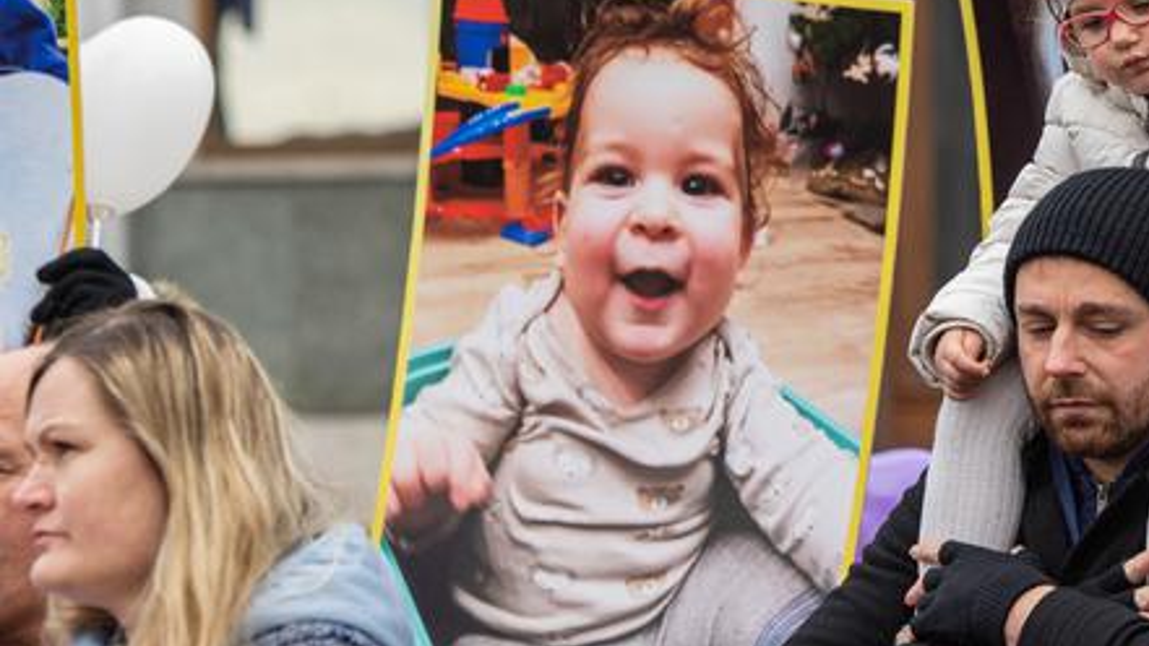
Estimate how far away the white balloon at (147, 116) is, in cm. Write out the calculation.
Edges: (137, 15), (137, 210)
True span: about 30.1 cm
Apparent span = 210 - 15 = 195 px
Focal length: about 5390 px
Depth = focal length * true span / apparent span = 5390 * 30.1 / 195 = 832.0 cm
